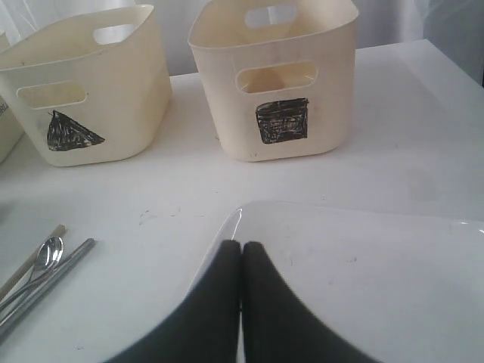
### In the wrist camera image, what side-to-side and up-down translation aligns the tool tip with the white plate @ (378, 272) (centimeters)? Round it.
12 to the right, 12 down

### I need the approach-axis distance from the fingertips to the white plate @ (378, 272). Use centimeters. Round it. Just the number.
16

